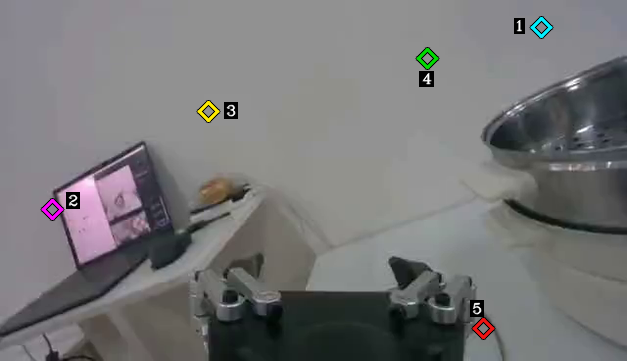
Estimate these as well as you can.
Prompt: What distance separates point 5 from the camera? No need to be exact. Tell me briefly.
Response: The camera is separated from point 5 by 41 centimetres.

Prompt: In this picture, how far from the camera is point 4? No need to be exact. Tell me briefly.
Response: Looking through the camera, point 4 is about 65 centimetres away.

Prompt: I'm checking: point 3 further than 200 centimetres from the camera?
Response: nope

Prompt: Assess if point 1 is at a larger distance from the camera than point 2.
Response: nope

